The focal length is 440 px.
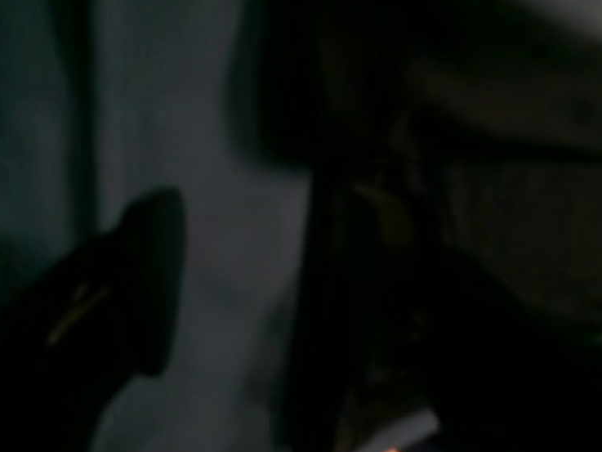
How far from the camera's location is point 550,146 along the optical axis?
0.245m

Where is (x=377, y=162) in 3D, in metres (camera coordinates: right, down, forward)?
(0.031, -0.026, 0.186)

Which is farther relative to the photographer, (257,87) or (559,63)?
(559,63)

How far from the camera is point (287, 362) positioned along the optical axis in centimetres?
18.6

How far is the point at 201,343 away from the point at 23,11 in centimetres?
11.3

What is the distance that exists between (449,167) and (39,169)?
0.563ft

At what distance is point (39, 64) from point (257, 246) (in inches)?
3.47

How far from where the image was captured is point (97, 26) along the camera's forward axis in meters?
0.123

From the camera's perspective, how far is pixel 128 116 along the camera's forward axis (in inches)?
5.18

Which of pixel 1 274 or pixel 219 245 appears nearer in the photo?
pixel 1 274

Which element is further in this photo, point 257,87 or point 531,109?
point 531,109

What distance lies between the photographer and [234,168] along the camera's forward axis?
0.155 meters

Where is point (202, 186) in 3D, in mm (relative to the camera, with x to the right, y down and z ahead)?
(-33, -13, 149)

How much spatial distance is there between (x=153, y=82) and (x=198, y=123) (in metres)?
0.018

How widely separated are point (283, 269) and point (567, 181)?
0.649 feet

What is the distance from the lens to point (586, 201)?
0.306 m

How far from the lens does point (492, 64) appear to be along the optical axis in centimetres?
22.1

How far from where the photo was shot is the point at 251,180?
0.523 ft

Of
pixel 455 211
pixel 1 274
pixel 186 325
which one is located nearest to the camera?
pixel 1 274

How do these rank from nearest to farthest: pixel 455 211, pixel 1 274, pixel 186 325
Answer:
pixel 1 274
pixel 186 325
pixel 455 211

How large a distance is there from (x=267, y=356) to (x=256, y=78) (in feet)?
0.349

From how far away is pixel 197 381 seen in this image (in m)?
0.160

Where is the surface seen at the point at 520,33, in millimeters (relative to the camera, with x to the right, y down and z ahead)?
(110, -96, 234)
